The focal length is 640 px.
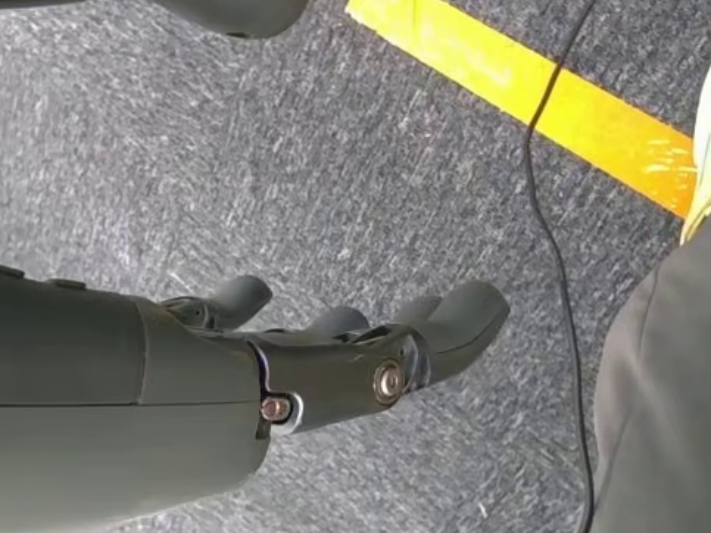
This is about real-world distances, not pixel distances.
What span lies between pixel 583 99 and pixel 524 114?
5.3 cm

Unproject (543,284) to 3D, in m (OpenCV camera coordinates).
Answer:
(0.183, 0.017, 0.627)

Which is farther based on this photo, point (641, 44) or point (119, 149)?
point (119, 149)

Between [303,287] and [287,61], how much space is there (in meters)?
0.269

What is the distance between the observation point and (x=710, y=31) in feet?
1.662

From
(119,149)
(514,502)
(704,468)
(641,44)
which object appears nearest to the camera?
(704,468)

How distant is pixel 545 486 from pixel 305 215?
395 millimetres

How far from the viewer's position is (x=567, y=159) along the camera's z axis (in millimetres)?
585

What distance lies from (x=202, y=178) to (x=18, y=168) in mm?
421

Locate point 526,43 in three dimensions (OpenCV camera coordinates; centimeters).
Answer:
(15.6, -20.5, 57.8)

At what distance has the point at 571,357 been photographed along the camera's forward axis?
0.630 metres

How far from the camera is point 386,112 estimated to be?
26.15 inches

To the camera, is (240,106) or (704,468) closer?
(704,468)

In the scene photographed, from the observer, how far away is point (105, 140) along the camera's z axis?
90.0cm

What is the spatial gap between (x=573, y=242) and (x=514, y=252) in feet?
0.189

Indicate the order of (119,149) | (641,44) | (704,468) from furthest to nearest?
(119,149) > (641,44) > (704,468)

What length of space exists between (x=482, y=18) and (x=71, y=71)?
625 mm

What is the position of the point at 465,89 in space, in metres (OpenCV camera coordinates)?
(0.107, -0.173, 0.615)

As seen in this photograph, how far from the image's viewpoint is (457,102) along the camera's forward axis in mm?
622

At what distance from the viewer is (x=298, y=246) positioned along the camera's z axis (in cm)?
76.7

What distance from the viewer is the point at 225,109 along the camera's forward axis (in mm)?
772

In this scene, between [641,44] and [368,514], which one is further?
[368,514]

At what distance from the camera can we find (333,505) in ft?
2.775
